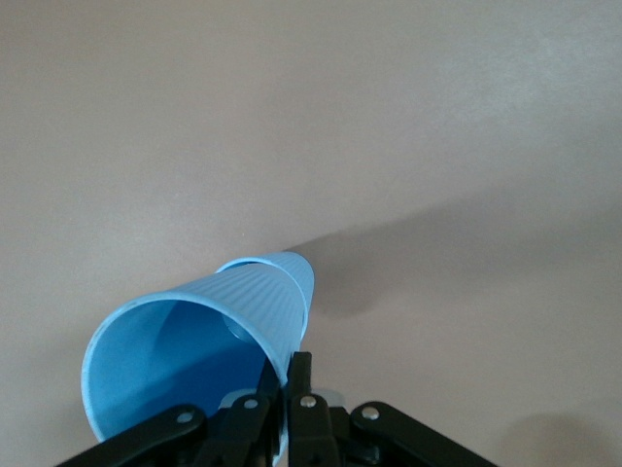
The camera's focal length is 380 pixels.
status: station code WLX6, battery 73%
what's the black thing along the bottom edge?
It's the gripper, with black fingers and silver screws.
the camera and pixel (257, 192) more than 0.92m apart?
No.
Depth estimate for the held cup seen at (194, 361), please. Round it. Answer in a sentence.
The held cup seen at (194, 361) sits 0.20m from the camera.
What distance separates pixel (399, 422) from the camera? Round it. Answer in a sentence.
The z-distance from the camera to pixel (399, 422) is 0.10m.
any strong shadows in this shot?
Yes, a broad soft shadow stretches to the right across the pale surface.
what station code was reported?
The station code is WLX6.
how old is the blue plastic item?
Can't tell its age from a photo.
